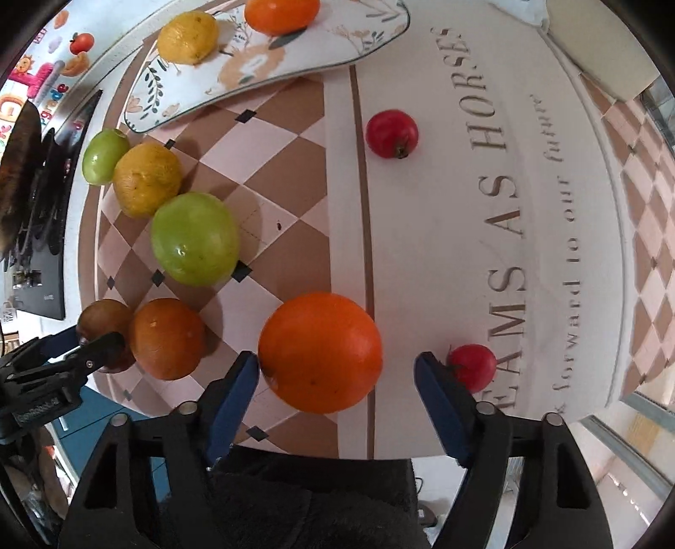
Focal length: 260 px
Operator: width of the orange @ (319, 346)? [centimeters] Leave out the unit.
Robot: 5.9
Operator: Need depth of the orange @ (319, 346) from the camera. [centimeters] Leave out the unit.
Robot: 10.9
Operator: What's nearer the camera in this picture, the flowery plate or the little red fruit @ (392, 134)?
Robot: little red fruit
